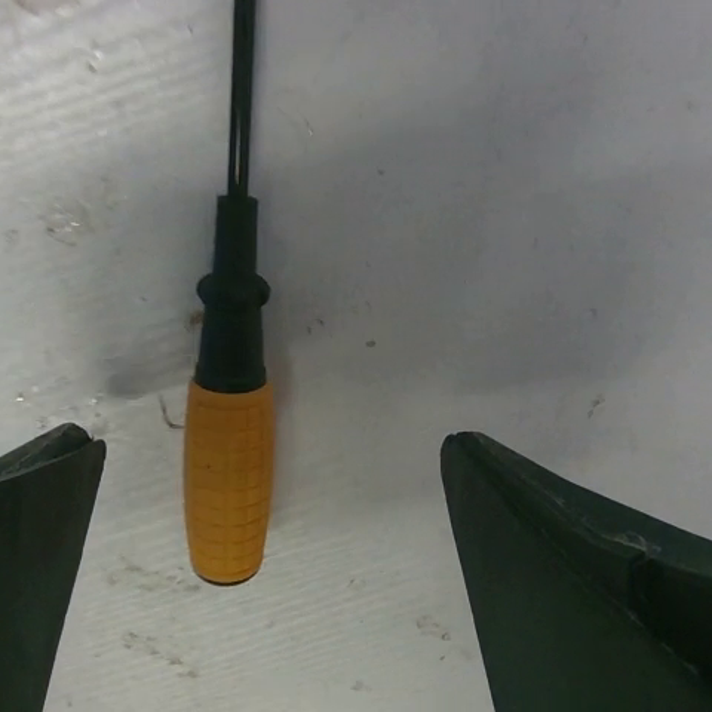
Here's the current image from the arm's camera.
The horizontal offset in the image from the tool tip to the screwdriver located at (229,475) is 0.009 m left.
